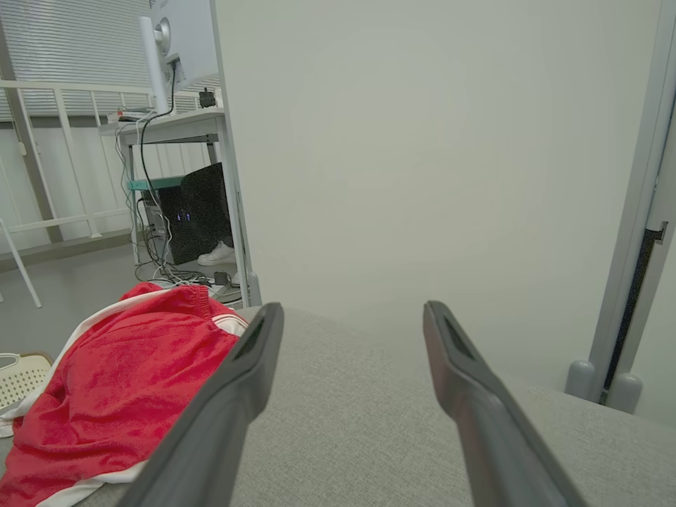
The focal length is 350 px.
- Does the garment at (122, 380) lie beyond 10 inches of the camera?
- yes
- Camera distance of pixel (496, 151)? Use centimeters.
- 62 centimeters
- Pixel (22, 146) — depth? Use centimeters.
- 239 centimeters
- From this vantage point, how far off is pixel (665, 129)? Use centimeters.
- 47 centimeters
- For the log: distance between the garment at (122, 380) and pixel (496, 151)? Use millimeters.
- 643 millimeters
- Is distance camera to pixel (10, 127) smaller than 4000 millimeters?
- yes
